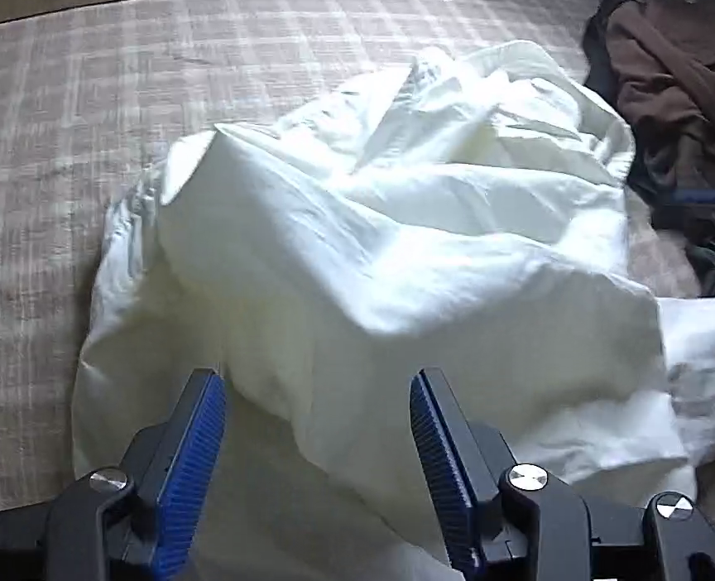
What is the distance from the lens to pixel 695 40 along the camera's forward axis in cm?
40.9

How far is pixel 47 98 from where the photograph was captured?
0.318 meters

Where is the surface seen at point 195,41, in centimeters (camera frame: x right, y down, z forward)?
(-13.4, -20.7, 37.6)

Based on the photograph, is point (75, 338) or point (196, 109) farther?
point (196, 109)

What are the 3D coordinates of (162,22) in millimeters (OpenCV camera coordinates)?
(-170, -235, 382)

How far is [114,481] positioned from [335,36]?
0.427m

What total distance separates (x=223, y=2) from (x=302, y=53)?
0.351 ft

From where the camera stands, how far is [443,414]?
9.8 centimetres

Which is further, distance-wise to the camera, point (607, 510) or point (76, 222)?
point (76, 222)

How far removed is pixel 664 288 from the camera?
1.168 ft

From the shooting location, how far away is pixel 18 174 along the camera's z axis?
28.4 centimetres

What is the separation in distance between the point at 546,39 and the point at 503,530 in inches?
22.13

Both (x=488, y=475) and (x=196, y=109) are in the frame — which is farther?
(x=196, y=109)

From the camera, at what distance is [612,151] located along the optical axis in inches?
15.23

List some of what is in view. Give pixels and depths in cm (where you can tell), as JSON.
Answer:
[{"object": "white garment", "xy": [409, 266]}, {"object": "plaid bedspread", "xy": [36, 117], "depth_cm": 30.8}]

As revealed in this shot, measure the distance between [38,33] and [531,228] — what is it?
43.6 centimetres

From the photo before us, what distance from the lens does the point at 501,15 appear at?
49.9cm

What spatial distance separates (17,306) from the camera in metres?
0.246
